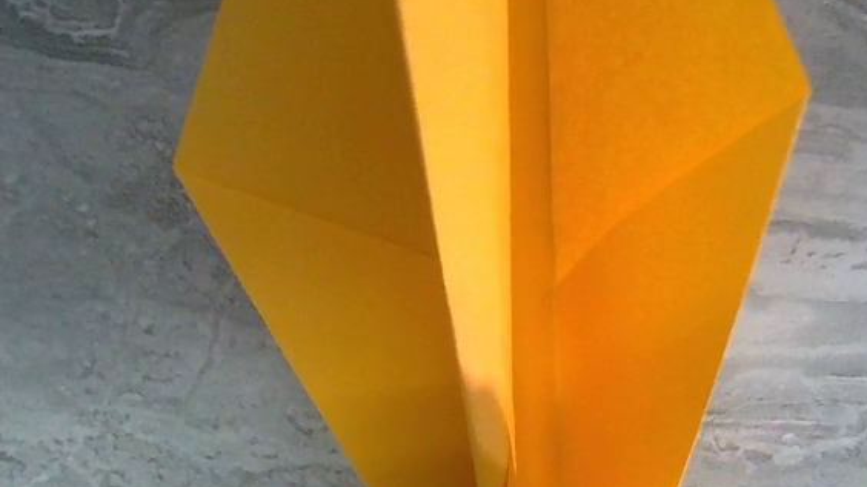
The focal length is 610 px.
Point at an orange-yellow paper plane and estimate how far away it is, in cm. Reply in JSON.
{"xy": [534, 221], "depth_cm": 9.3}
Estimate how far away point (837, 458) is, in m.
0.113
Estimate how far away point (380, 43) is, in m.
0.083
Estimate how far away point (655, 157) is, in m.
0.089
